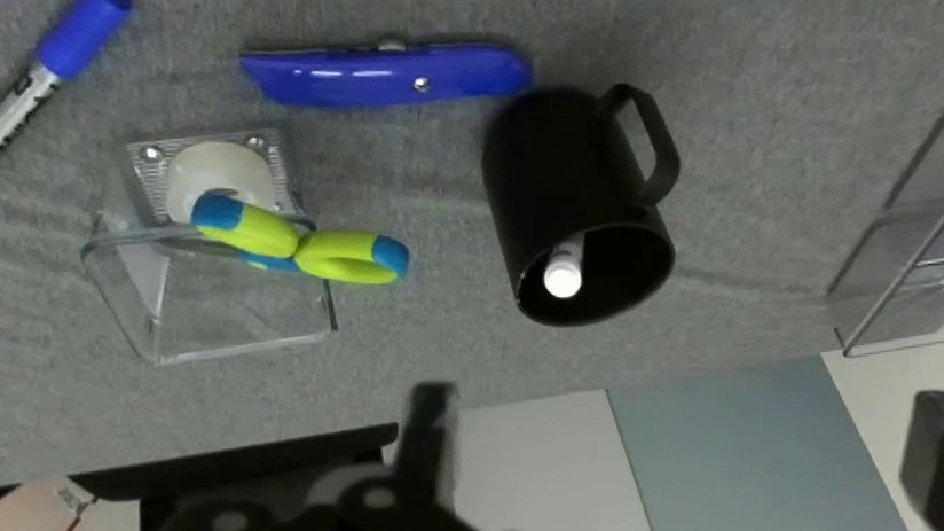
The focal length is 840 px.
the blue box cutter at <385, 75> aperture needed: 0.030 meters
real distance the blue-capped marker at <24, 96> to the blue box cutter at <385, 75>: 0.158 meters
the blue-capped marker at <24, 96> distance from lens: 0.372 meters
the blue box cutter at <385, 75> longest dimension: 0.136 meters
